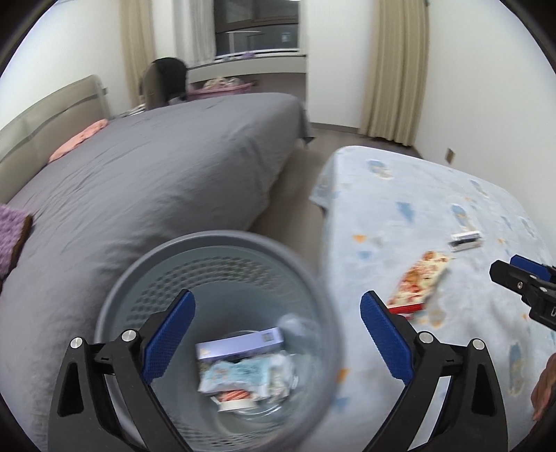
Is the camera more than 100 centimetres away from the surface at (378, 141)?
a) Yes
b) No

a)

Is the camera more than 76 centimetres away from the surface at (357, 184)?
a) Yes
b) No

b)

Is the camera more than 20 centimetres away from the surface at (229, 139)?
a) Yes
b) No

a)

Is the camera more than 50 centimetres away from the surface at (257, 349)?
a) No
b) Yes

a)

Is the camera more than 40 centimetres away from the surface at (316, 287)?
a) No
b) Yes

a)

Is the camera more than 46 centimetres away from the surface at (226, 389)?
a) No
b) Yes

a)

